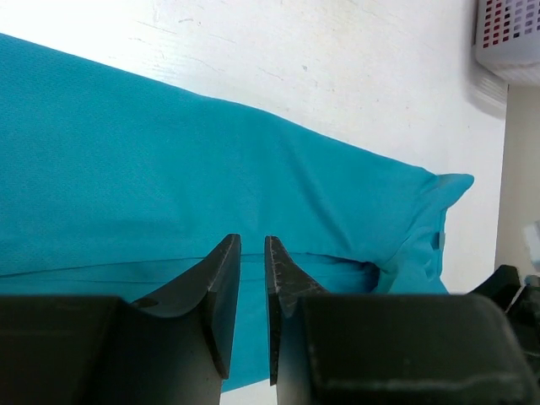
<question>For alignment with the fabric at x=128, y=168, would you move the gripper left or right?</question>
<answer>left</answer>
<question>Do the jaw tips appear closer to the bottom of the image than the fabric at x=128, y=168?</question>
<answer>yes</answer>
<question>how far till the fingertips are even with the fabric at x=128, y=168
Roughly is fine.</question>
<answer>6 cm</answer>
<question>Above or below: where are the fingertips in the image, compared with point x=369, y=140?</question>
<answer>below</answer>
